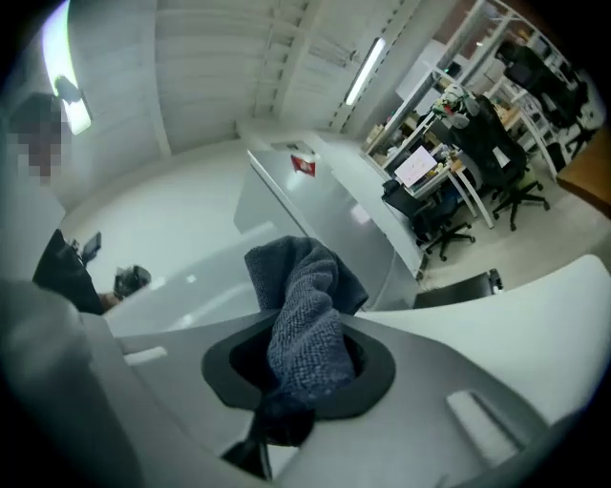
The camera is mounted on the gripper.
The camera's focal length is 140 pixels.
depth check: point [231, 229] beyond point [288, 213]?
Yes.
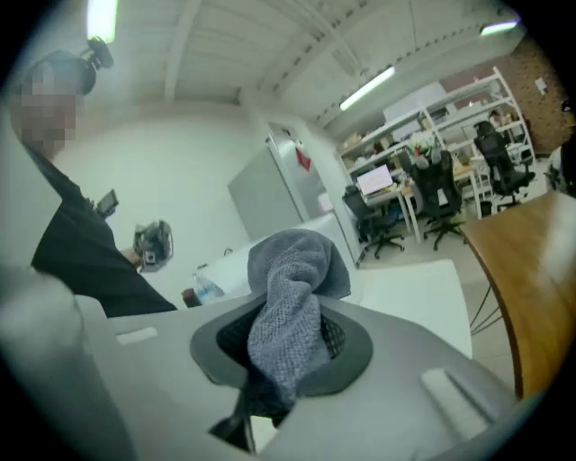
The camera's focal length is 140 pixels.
depth check: point [376, 221] beyond point [379, 140]?
No.
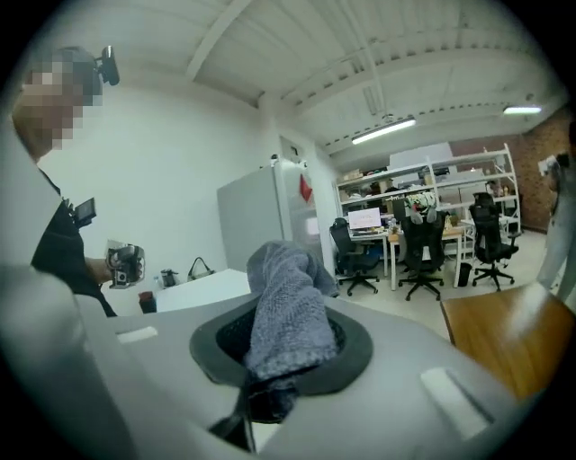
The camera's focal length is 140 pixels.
depth check: point [344, 190] beyond point [292, 115]?
Yes.
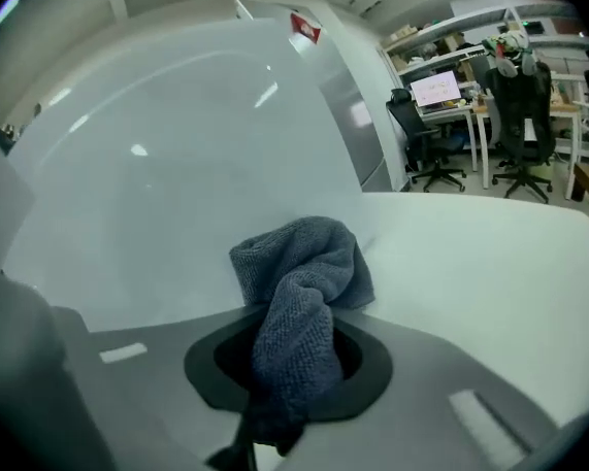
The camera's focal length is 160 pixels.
depth check: point [347, 96] beyond point [396, 99]?
No.
